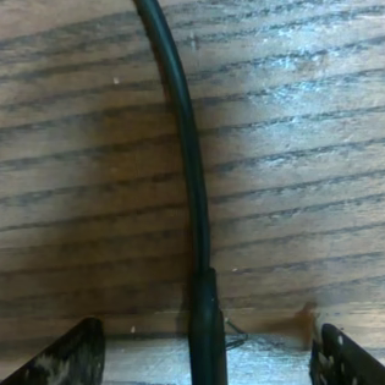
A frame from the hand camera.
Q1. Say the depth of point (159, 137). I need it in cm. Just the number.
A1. 8.9

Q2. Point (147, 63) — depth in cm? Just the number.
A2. 8.7

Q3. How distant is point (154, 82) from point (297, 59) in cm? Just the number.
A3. 3.2

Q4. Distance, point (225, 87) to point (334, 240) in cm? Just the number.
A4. 4.4

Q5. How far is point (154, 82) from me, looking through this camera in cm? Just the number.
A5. 8.7

